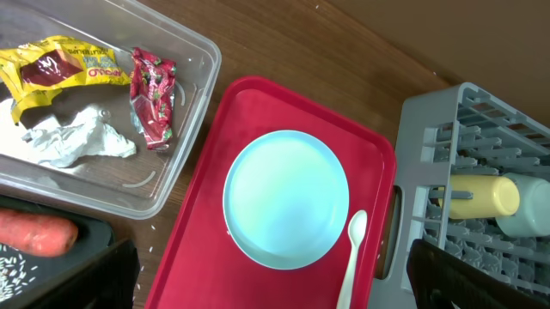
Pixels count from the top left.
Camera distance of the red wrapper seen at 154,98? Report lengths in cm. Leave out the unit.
32.7
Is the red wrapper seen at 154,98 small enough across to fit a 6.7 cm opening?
Yes.
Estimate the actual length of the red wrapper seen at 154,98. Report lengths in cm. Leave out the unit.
10.9
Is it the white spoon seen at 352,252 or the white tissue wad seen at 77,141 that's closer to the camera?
white tissue wad
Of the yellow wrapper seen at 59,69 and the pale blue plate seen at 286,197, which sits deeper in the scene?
pale blue plate
